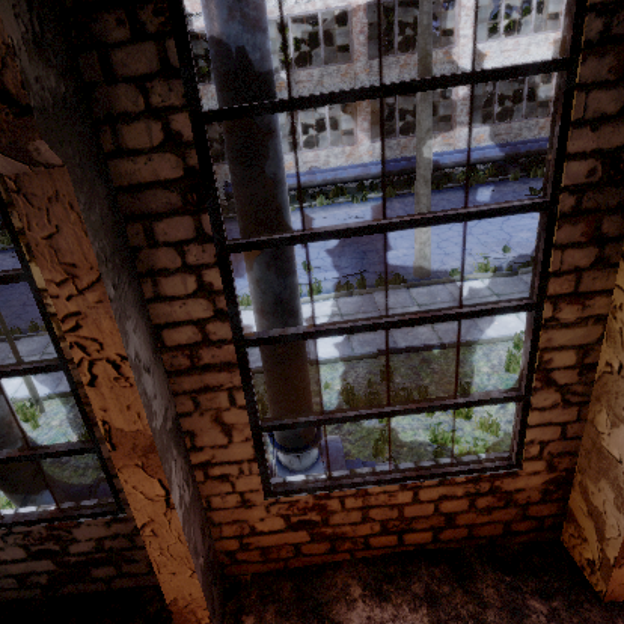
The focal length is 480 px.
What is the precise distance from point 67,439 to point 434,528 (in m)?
7.16

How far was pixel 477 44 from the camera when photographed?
2136 centimetres

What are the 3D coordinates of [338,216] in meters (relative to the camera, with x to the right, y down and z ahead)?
(1.01, -3.91, 19.76)

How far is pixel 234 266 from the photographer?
16.3m

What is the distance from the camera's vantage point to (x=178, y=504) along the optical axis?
4.44m

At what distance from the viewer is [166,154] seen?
11.9ft

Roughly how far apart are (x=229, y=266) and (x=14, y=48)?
2.21 m

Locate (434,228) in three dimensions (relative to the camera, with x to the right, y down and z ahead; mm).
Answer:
(4286, -2984, 17560)

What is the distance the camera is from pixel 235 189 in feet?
16.2

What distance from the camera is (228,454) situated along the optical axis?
16.9 feet

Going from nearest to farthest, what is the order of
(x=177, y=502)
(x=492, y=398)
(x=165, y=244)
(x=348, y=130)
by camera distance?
(x=165, y=244)
(x=177, y=502)
(x=492, y=398)
(x=348, y=130)

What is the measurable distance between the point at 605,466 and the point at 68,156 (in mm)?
5625

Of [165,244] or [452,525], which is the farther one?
[452,525]

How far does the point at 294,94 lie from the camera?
70.1ft

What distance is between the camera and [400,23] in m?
29.5

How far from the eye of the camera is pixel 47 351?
40.6 ft

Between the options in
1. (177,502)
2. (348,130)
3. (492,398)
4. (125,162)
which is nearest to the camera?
(125,162)

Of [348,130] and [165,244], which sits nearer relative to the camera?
[165,244]

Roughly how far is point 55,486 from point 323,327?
16.7 ft

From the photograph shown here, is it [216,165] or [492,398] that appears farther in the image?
[216,165]

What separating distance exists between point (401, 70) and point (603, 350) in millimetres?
19887

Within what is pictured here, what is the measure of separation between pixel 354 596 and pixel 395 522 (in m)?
0.95

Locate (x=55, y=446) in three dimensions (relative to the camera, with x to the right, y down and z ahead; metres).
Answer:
(-2.78, 1.46, 4.99)
